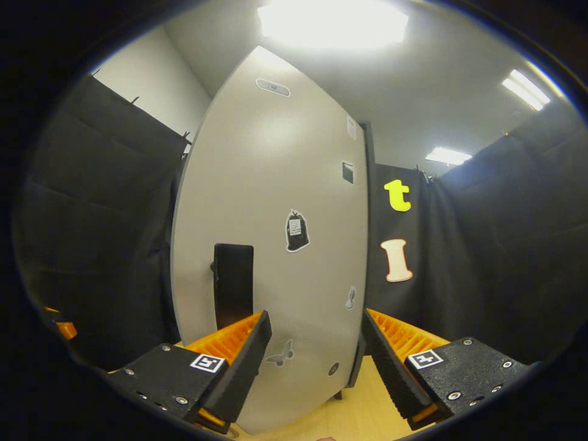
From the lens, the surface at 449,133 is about 183.1cm away.
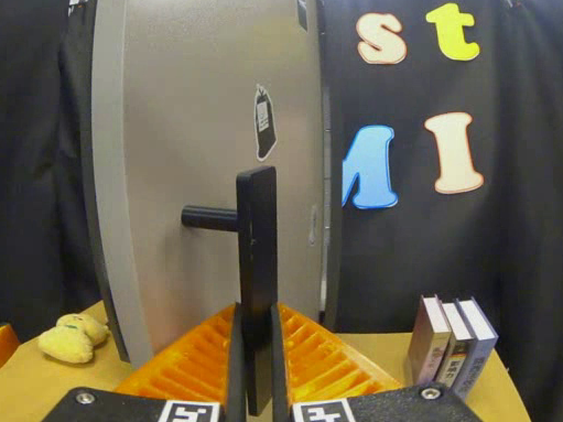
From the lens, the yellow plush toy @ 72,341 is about 51.9cm away.
